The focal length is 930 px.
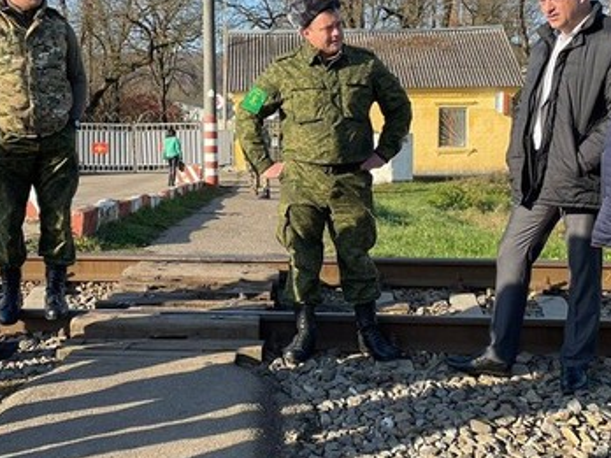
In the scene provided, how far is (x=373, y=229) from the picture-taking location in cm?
541

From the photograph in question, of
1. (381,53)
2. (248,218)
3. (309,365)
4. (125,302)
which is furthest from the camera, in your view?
(381,53)

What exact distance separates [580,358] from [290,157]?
1944 millimetres

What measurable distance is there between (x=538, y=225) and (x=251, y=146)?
174cm

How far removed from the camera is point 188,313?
585 cm

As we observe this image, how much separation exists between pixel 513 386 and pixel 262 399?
138 centimetres

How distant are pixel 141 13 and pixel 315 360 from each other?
144ft

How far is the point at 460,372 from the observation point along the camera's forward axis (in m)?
5.20

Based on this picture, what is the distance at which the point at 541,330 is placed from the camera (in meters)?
5.67

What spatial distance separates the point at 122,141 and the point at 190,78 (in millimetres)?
17887

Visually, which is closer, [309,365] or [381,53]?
[309,365]

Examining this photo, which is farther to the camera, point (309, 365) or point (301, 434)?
point (309, 365)

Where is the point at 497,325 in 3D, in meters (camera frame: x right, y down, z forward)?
(1.05, 0.53, 5.14)

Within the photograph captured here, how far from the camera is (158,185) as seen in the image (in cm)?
2486

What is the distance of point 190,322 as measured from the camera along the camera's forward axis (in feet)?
18.6

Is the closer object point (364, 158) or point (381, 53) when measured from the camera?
point (364, 158)

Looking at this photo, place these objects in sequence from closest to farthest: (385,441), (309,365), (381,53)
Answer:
(385,441) < (309,365) < (381,53)

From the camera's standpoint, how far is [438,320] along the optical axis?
18.8 ft

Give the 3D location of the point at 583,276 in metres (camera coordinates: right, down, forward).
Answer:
(1.44, 0.25, 4.91)

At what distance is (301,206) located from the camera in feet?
17.8

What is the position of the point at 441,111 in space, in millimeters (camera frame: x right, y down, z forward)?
(5138, -4447, 35780)

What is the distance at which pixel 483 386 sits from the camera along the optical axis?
4994 millimetres

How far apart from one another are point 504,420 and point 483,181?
58.9ft
